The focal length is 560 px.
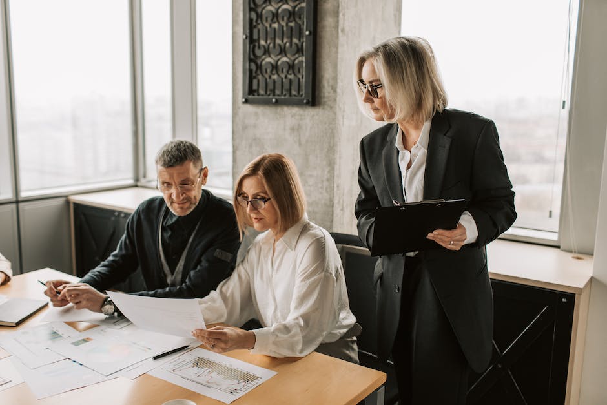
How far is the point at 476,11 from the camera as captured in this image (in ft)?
9.32

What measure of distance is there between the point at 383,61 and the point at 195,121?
2.67 metres

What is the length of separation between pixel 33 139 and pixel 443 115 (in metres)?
3.14

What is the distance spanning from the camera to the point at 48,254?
13.1 feet

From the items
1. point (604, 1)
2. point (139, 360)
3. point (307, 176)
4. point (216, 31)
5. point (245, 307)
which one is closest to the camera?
point (139, 360)

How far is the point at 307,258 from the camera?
1.79m

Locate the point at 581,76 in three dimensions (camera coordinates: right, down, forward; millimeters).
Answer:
(1273, -577, 2561)

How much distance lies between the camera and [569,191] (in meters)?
2.65

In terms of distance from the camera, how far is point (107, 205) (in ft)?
12.5

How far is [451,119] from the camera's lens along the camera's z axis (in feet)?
5.57

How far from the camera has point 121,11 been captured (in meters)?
4.28

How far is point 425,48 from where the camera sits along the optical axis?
166 centimetres

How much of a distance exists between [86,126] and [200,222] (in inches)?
95.4

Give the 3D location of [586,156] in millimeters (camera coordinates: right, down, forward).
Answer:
(1313, -213, 2600)

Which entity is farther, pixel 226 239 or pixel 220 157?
pixel 220 157

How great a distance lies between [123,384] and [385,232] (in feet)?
2.61

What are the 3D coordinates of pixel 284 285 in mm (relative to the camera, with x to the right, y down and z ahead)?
(-63, 275, 1861)

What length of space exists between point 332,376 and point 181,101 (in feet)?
10.2

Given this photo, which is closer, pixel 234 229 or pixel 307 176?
pixel 234 229

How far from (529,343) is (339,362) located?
1.09m

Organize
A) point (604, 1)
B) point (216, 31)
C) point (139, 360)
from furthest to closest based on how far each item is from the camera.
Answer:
point (216, 31), point (604, 1), point (139, 360)

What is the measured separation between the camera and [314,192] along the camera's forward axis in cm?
296

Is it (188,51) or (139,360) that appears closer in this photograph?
(139,360)
